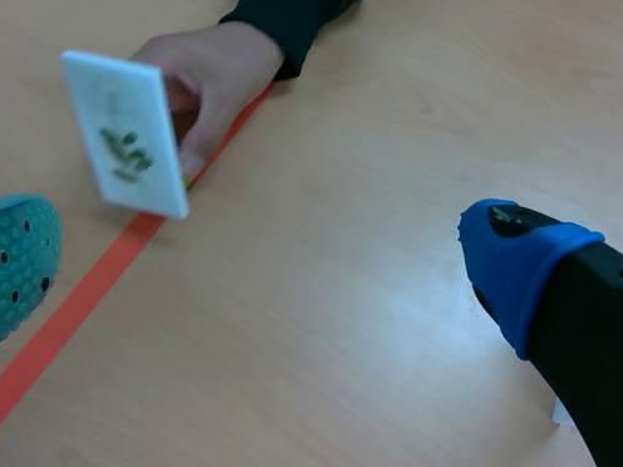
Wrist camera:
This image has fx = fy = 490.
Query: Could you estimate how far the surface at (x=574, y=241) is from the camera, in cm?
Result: ~8.3 cm.
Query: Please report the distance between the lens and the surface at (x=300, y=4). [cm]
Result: ~35.3 cm.
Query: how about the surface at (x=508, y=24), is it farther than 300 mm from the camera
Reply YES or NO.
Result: YES.
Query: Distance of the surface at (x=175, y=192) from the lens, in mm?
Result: ~296 mm.
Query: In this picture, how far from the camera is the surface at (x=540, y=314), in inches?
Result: ~3.6 in.
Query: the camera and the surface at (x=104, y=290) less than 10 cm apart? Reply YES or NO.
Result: NO.
